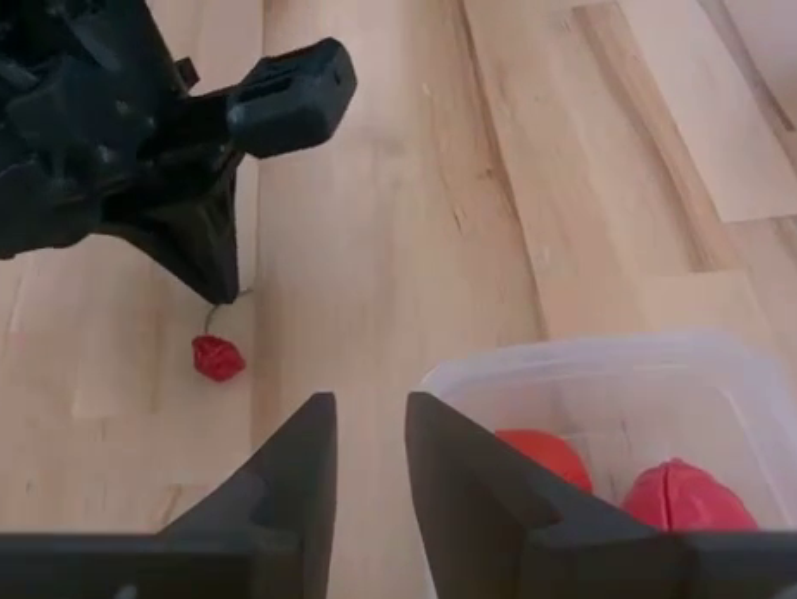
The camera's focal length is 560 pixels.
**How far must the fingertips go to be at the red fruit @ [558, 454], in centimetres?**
around 12.0 centimetres

